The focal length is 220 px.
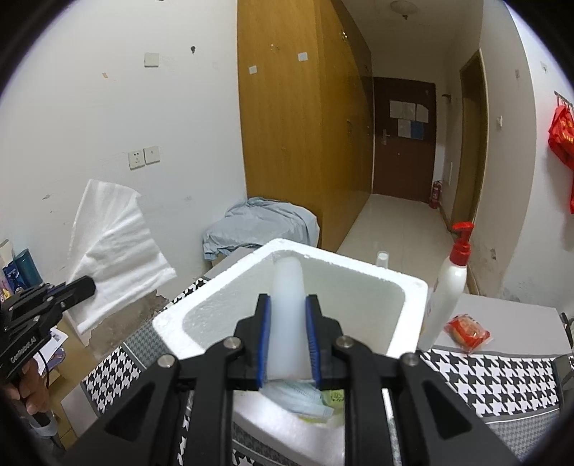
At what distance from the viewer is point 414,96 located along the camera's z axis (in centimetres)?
243.2

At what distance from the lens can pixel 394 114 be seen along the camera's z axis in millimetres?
2746

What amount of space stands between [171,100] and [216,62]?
448 mm

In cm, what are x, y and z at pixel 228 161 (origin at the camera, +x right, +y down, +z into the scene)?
(-39.0, -55.0, 135.2)

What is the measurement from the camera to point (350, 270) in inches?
8.01

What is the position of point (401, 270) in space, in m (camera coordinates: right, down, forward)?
(0.960, 0.219, 1.659)

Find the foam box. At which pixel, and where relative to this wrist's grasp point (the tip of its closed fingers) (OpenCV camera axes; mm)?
(359, 265), offset (69, -15, 77)

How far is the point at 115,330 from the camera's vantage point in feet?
2.553

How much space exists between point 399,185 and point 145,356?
3830 millimetres

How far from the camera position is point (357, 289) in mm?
205

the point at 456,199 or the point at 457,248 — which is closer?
the point at 457,248

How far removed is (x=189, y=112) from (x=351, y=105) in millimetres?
1409

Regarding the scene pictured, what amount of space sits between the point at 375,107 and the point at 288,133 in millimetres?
2617

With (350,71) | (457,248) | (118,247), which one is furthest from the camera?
(350,71)

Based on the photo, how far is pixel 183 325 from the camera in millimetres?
147

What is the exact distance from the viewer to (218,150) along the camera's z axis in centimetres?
124.6

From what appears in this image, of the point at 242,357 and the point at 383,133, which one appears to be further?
the point at 383,133

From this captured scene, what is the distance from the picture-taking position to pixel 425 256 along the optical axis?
1.805 meters

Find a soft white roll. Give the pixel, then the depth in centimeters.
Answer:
(287, 305), 11.8 centimeters
